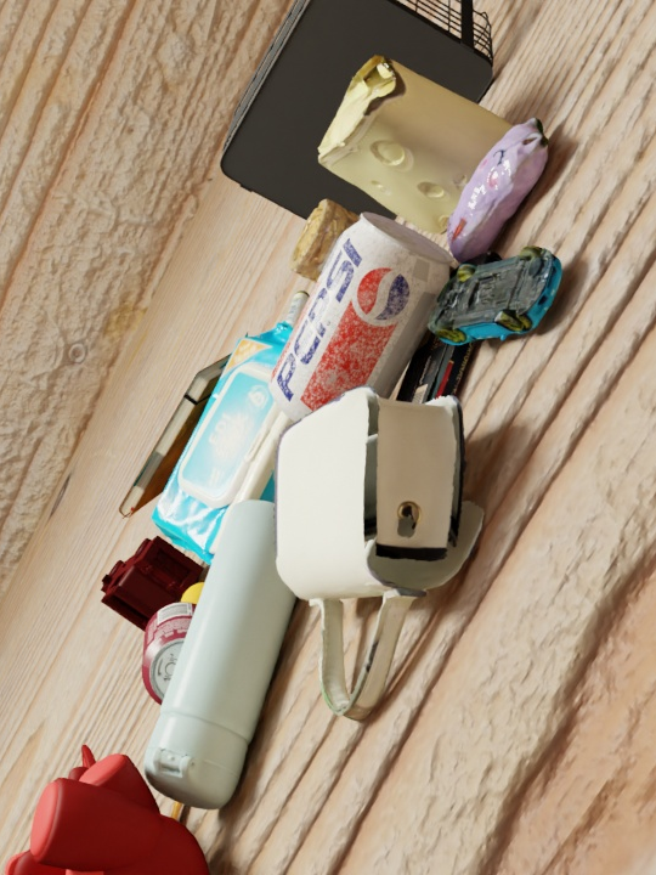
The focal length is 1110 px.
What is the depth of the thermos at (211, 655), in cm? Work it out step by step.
Opposite edges: (275, 506), (180, 803)
True size across the line of sight ≈ 21.4 cm
Size in the image = √((275 - 180)² + (803 - 506)²) = 312 px
Distance = focal length × true size / size in the image = 1110 × 21.4 / 312 = 76.1 cm
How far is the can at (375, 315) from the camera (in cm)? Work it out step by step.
Opposite edges: (395, 220), (298, 420)
True size across the line of sight ≈ 14.6 cm
Size in the image = √((395 - 298)² + (420 - 220)²) = 222 px
Distance = focal length × true size / size in the image = 1110 × 14.6 / 222 = 73.0 cm
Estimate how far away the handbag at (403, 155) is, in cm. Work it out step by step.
Opposite edges: (341, 101), (469, 179)
True size across the line of sight ≈ 10.9 cm
Size in the image = √((469 - 341)² + (179 - 101)²) = 150 px
Distance = focal length × true size / size in the image = 1110 × 10.9 / 150 = 80.7 cm
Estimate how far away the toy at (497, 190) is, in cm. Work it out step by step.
Opposite edges: (542, 123), (451, 253)
True size across the line of sight ≈ 10.4 cm
Size in the image = √((542 - 451)² + (253 - 123)²) = 159 px
Distance = focal length × true size / size in the image = 1110 × 10.4 / 159 = 72.6 cm
